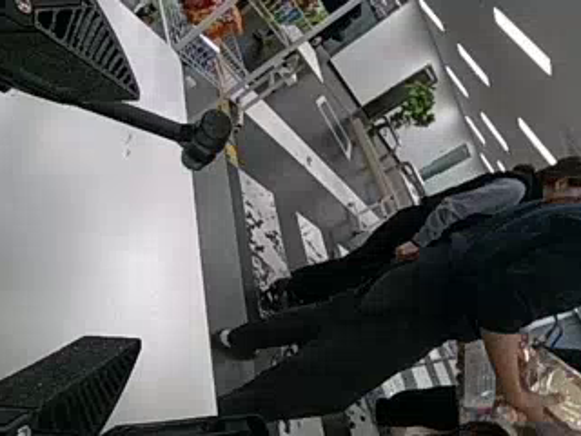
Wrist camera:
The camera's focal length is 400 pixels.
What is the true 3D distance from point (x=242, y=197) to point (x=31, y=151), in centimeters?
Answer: roughly 208.5 cm
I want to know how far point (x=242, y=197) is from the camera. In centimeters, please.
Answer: It's about 254.5 cm away.
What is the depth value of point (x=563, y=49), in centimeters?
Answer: About 395.8 cm.
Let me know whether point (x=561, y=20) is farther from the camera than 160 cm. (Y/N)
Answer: Y
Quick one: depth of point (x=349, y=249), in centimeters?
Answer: Roughly 400.0 cm from the viewpoint.
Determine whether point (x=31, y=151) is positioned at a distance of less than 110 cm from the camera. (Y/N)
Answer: Y
